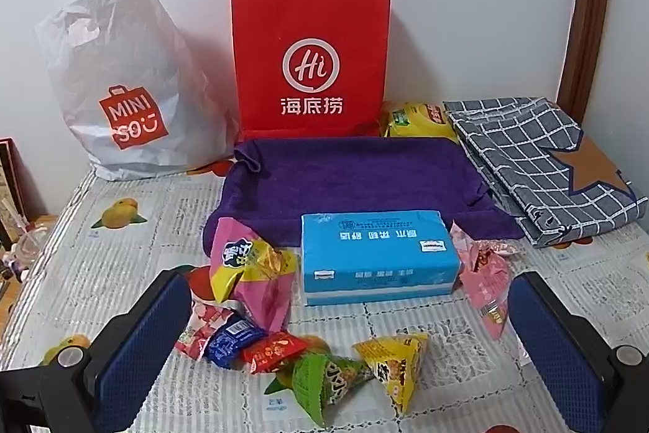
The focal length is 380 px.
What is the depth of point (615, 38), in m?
0.623
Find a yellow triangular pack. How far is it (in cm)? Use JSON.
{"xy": [397, 362], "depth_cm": 29.2}
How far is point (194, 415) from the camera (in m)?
0.253
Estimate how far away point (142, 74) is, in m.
0.453
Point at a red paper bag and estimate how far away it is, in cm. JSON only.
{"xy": [310, 62], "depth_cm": 55.1}
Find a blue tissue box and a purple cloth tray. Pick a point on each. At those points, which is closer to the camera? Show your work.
Blue tissue box: at (379, 256), depth ~ 36.2 cm
Purple cloth tray: at (357, 178), depth ~ 57.1 cm
Compare the depths: 36.2 < 57.1
Closer to the camera: blue tissue box
